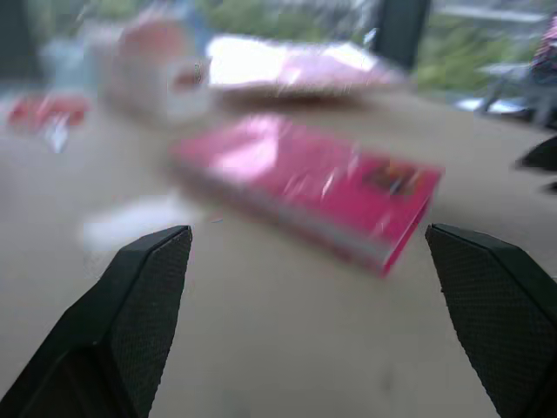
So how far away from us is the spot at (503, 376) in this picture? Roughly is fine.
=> 7 centimetres
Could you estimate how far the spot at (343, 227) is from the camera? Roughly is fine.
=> 22 centimetres
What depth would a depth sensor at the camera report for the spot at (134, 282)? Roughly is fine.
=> 7 centimetres
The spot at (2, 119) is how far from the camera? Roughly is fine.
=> 38 centimetres
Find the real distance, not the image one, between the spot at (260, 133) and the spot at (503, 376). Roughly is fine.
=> 29 centimetres
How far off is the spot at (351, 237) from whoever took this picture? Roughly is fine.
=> 22 centimetres
